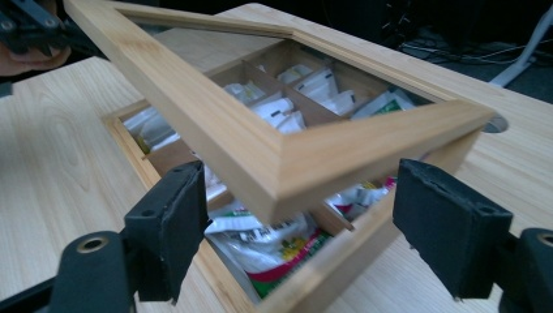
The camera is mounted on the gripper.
Along the viewing direction, how far away is the point at (390,200)? Answer: 0.175 m
Can you tell how far the point at (412,54) is from the camera? Answer: 1.748 m
What's the depth of the point at (238,179) in this frame? Answer: 0.101 m
The point at (127,55) closer than 0.08 m to the lens? True or false? Answer: false
